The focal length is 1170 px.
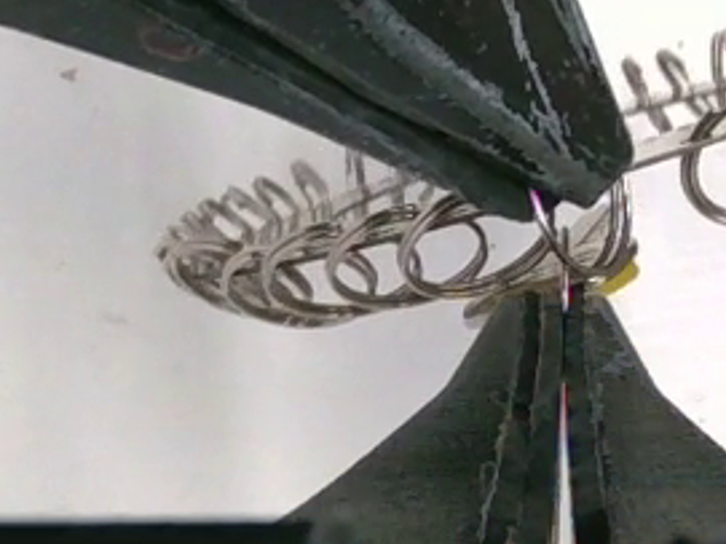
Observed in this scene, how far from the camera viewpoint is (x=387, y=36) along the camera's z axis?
0.110 m

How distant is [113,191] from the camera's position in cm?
38.3

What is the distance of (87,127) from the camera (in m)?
0.380

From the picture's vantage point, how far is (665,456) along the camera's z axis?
0.090 m

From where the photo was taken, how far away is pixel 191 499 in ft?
1.313

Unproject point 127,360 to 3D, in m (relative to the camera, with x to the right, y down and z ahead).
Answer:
(-0.072, 0.027, 0.393)

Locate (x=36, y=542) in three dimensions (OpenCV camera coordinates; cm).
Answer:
(-0.9, 0.8, 3.7)

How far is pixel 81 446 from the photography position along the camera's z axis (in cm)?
40.0

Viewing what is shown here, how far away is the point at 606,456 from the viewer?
0.301 ft

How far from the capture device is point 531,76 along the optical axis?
12.9 centimetres

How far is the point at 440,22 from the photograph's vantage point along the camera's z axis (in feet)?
0.390

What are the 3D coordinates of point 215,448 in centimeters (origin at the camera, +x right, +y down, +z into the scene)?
(-4.5, 5.6, 39.6)
